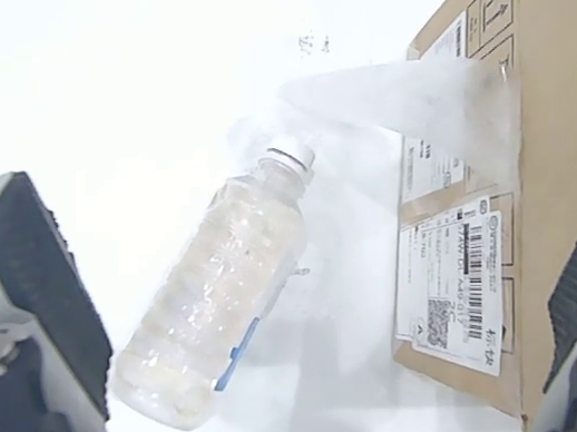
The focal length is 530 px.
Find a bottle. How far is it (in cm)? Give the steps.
Pixel: (232, 271)
Edges: (147, 414), (302, 144)
Span in pixels = √((302 - 147)² + (414 - 144)²) = 311 px
Actual span ≈ 18.5 cm
Distance from the camera = focal length · actual span / span in pixels = 530 · 18.5 / 311 = 31.5 cm
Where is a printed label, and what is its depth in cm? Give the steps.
Pixel: (450, 258)
Edges: (449, 209), (449, 360)
Span in pixels = 360 - 209 = 151 px
Actual span ≈ 8.0 cm
Distance from the camera = focal length · actual span / span in pixels = 530 · 8.0 / 151 = 28.1 cm
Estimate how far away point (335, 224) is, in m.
0.378
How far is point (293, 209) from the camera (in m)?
0.335
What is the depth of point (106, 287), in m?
0.341
